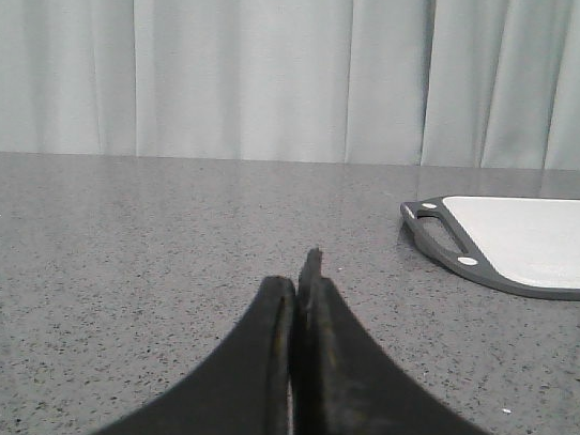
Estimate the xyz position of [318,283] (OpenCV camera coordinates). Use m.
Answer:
(0.006, 0.015, 0.116)

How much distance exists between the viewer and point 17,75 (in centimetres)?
75.7

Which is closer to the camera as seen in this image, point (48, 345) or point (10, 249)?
point (48, 345)

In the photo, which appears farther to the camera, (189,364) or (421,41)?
(421,41)

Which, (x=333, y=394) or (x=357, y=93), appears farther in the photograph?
(x=357, y=93)

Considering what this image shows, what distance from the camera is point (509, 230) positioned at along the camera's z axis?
509 mm

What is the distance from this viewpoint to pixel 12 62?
0.750 m

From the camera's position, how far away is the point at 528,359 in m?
0.312

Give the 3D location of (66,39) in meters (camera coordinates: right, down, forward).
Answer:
(-0.312, -0.250, 0.738)

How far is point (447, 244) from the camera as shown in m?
0.484

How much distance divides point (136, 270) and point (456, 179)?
47.4cm

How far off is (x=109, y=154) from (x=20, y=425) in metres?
0.594

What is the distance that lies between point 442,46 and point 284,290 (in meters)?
0.701

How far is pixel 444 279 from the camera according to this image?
41.2 centimetres

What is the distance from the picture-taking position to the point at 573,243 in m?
0.477

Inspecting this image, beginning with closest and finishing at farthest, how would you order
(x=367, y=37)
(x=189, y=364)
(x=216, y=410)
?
1. (x=216, y=410)
2. (x=189, y=364)
3. (x=367, y=37)

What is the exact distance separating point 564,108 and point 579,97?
2.4cm

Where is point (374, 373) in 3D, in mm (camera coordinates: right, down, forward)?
(13, 24, 80)

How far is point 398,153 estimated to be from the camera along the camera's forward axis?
0.791m

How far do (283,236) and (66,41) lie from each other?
473mm

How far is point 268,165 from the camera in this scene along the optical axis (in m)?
0.777

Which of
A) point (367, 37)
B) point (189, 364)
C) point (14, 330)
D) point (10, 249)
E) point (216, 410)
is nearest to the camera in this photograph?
point (216, 410)

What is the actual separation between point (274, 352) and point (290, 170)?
663 millimetres
